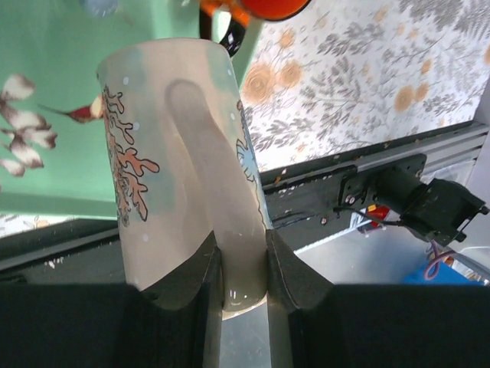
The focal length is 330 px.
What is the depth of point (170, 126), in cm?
15.0
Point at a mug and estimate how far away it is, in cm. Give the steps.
Position in the image: (182, 157)
Edge pixels: (115, 189), (257, 169)
Span in pixels = sqrt((257 - 115)^2 + (189 - 169)^2) = 143 px
True span ≈ 7.0 cm
Depth = focal length * true span / span in pixels = 330 * 7.0 / 143 = 16.2 cm
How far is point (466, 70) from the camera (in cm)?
54.1
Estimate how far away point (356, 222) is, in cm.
57.2
